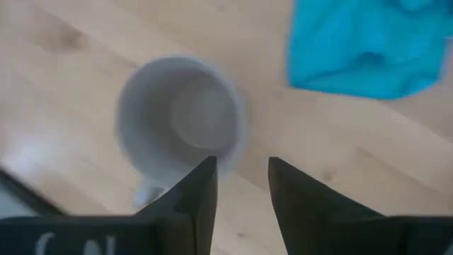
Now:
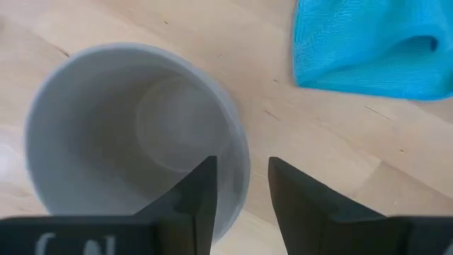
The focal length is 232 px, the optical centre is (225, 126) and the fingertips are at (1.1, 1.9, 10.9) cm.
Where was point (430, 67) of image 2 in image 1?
[387, 75]
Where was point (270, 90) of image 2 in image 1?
[270, 87]
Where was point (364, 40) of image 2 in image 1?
[337, 53]
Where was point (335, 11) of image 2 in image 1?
[317, 33]
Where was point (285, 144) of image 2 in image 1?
[280, 129]
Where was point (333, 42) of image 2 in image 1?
[315, 55]
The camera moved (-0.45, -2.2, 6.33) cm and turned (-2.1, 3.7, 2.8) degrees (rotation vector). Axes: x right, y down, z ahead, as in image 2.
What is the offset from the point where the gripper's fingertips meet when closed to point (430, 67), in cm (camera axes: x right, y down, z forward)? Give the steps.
In image 1: (387, 75)
Lens distortion: small
Without the rotation = (387, 75) rotated by (2.1, -3.7, -2.8) degrees = (364, 61)
Parallax in x = 364 - 430 = -66 px
Pixels from centre = 364 - 225 = 139 px
Depth = (focal length × move right - pixels from centre × move ahead) / parallax = (232 × (-0.45) - 139 × 6.33) / (-66) = (-104.4 - 879.87) / (-66) = -984.27 / (-66) = 14.9 cm
Right of the camera ≈ 13.4 cm
Down from the camera ≈ -3.8 cm
From the fingertips = (right, down, depth) - fingertips = (13.4, -3.8, 14.9) - (1.1, 1.9, 10.9) = (12.3, -5.7, 4.0) cm
Between the fingers? no
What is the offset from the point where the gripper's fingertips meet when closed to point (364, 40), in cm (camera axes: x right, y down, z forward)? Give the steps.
In image 1: (337, 53)
Lens distortion: small
Without the rotation = (337, 53) rotated by (2.1, -3.7, -2.8) degrees = (317, 41)
Parallax in x = 317 - 364 = -47 px
Pixels from centre = 317 - 225 = 92 px
Depth = (focal length × move right - pixels from centre × move ahead) / parallax = (232 × (-0.45) - 92 × 6.33) / (-47) = (-104.4 - 582.36) / (-47) = -686.76 / (-47) = 14.6 cm
Right of the camera ≈ 8.9 cm
Down from the camera ≈ -5.5 cm
From the fingertips = (right, down, depth) - fingertips = (8.9, -5.5, 14.6) - (1.1, 1.9, 10.9) = (7.8, -7.4, 3.7) cm
Between the fingers? no
